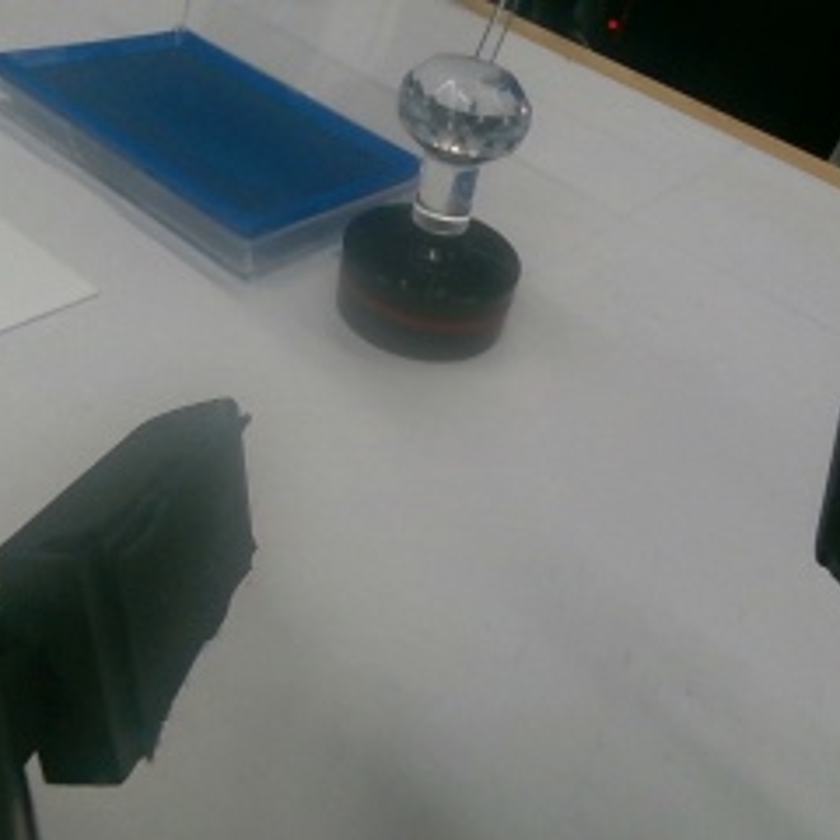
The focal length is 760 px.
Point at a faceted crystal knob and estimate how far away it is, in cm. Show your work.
Location: (463, 99)
Endpoints: (465, 57), (465, 229)
Size in pixels = 229 - 57 = 172 px
Actual size: about 4.4 cm
Depth = focal length * actual size / size in pixels = 760 * 4.4 / 172 = 19.4 cm
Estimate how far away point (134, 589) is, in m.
0.07
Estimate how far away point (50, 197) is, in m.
0.24
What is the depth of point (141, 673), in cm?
6.8
